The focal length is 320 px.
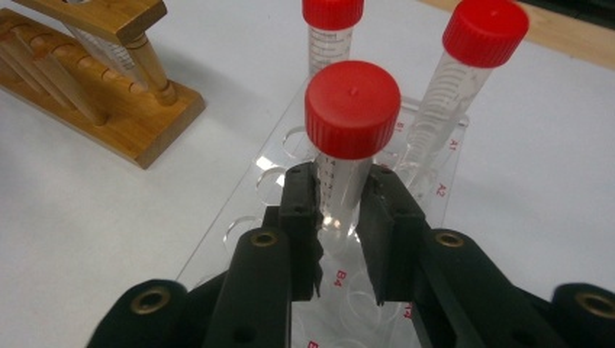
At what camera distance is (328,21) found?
4.03 inches

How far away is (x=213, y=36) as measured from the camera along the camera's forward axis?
0.293m

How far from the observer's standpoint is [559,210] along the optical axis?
19.3 cm

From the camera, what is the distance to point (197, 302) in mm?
63

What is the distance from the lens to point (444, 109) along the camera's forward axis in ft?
0.379

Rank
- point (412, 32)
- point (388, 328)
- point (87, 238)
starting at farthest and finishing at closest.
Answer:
1. point (412, 32)
2. point (87, 238)
3. point (388, 328)

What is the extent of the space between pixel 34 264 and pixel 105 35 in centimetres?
13.7

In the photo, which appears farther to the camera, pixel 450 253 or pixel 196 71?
pixel 196 71

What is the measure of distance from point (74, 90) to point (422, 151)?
8.06 inches

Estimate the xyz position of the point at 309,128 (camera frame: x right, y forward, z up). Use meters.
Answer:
(0.001, 0.059, 0.008)

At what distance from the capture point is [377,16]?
303 millimetres

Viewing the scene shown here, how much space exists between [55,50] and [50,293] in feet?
0.671

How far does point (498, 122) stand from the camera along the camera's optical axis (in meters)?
0.231

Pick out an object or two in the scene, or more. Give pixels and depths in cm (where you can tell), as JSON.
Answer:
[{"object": "clear plastic rack", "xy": [443, 174]}, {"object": "red-capped tube", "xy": [347, 155], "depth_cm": 5.8}]

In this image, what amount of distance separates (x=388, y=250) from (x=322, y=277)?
0.023 meters

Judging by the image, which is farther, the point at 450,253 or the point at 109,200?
the point at 109,200

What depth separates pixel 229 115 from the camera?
0.790 feet

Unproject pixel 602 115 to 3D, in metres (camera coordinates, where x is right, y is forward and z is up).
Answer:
(0.219, 0.232, 0.043)
